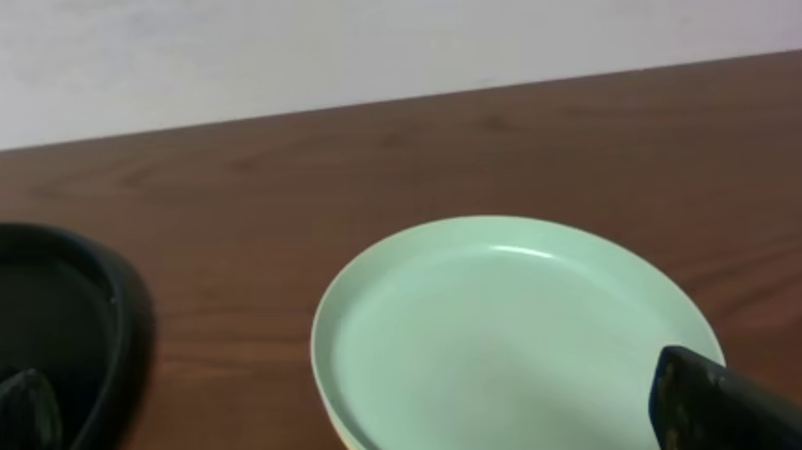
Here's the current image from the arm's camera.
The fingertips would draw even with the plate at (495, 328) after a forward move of 19 centimetres.
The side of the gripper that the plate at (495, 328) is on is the right.
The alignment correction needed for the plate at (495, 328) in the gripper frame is 8 centimetres right and 13 centimetres down.
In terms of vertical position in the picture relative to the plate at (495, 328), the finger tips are further down.
